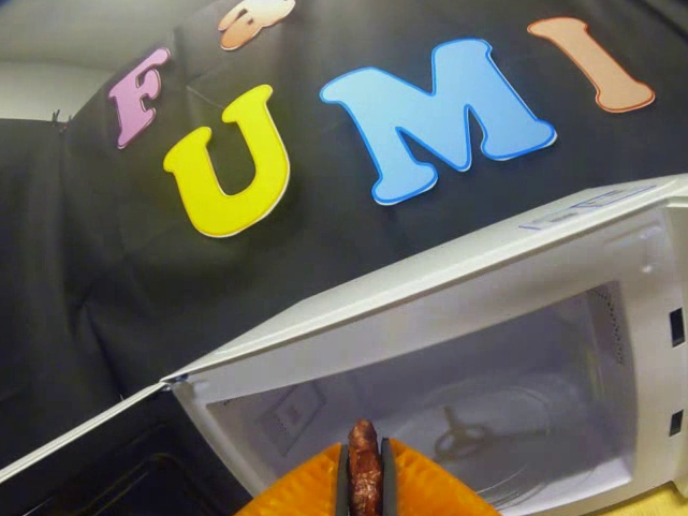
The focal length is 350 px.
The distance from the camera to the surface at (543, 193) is 49.2 cm.
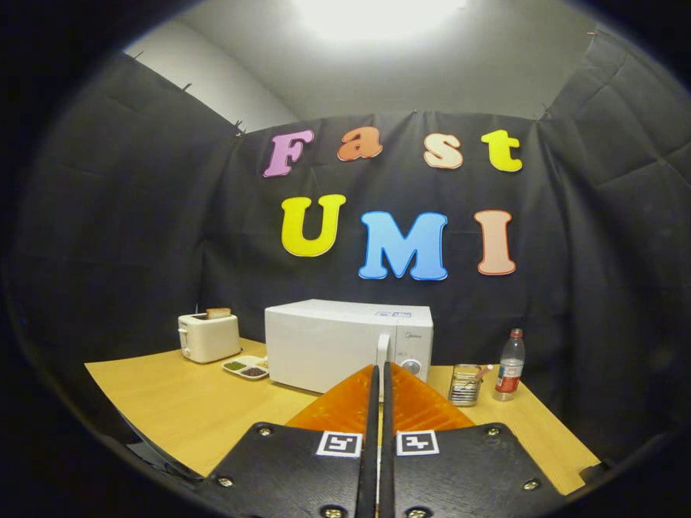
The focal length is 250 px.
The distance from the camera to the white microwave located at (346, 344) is 51.7 cm.
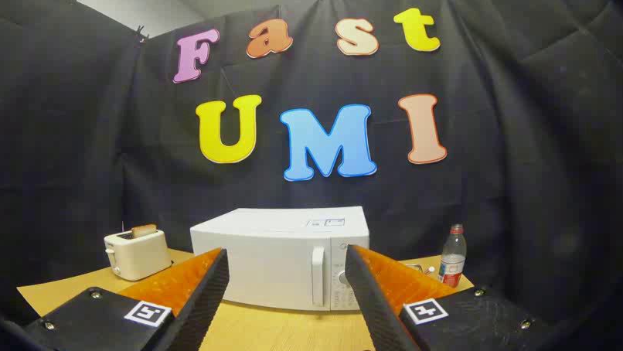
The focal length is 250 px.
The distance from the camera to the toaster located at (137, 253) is 61.0 cm.
